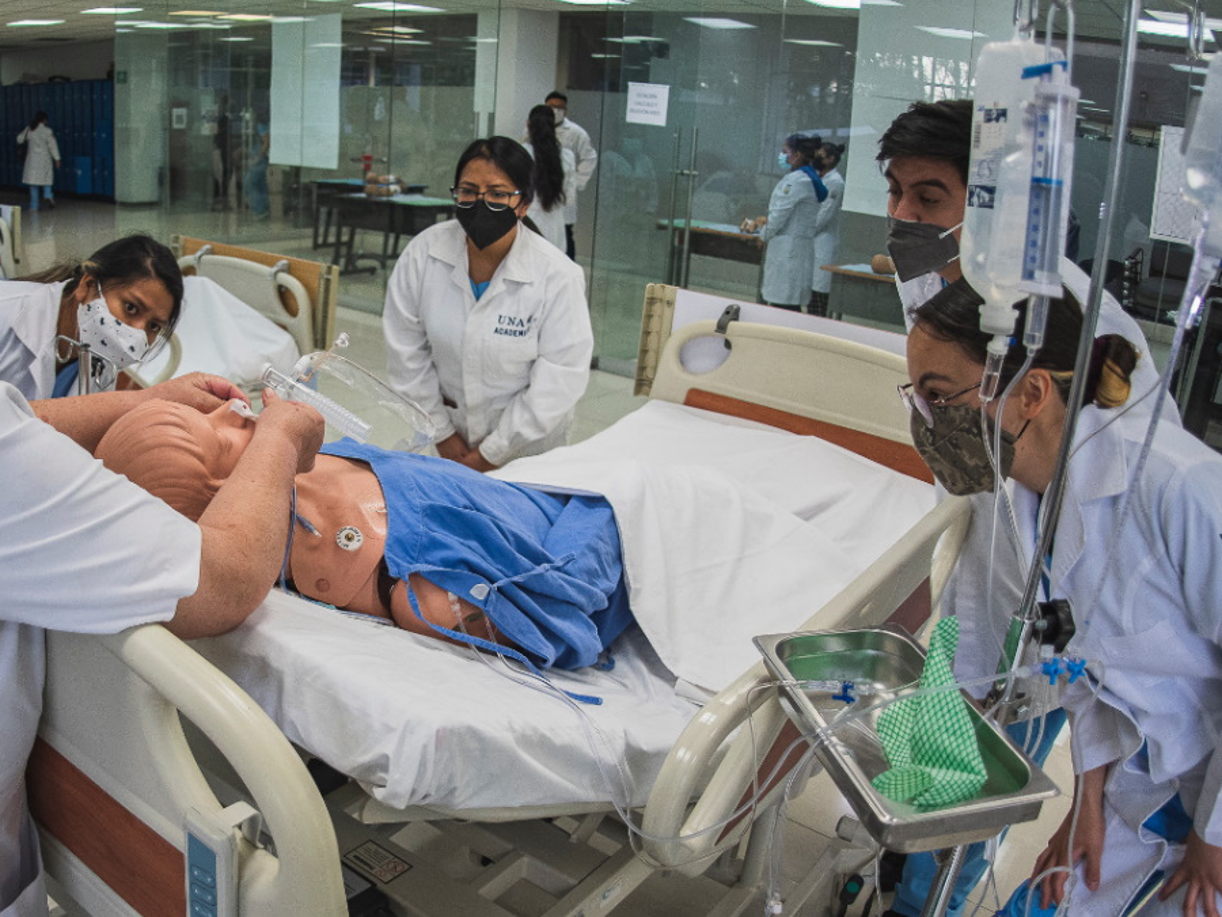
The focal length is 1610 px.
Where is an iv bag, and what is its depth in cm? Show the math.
Location: (991, 171)
Endpoints: (987, 332), (1010, 41)
Size in pixels = √((1010 − 987)² + (332 − 41)²) = 292 px
Physical size ≈ 30.2 cm
Distance = focal length × physical size ÷ size in pixels = 1610 × 30.2 ÷ 292 = 166.5 cm
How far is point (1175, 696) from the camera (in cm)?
200.1
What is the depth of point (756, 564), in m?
2.743
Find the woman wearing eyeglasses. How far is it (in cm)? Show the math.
Location: (489, 317)
Endpoints: (479, 140), (496, 463)
Size in pixels = √((496 − 479)² + (463 − 140)²) = 323 px
Physical size ≈ 80.7 cm
Distance = focal length × physical size ÷ size in pixels = 1610 × 80.7 ÷ 323 = 402.3 cm
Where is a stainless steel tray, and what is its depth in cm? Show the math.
Location: (862, 739)
Endpoints: (771, 635), (1002, 828)
Size in pixels = √((1002 − 771)² + (828 − 635)²) = 301 px
Physical size ≈ 31.3 cm
Distance = focal length × physical size ÷ size in pixels = 1610 × 31.3 ÷ 301 = 167.4 cm
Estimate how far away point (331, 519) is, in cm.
257.2
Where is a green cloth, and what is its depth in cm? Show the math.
Location: (933, 736)
Endpoints: (925, 810), (942, 618)
Size in pixels = √((942 − 925)² + (810 − 618)²) = 193 px
Physical size ≈ 18.8 cm
Distance = focal length × physical size ÷ size in pixels = 1610 × 18.8 ÷ 193 = 156.8 cm
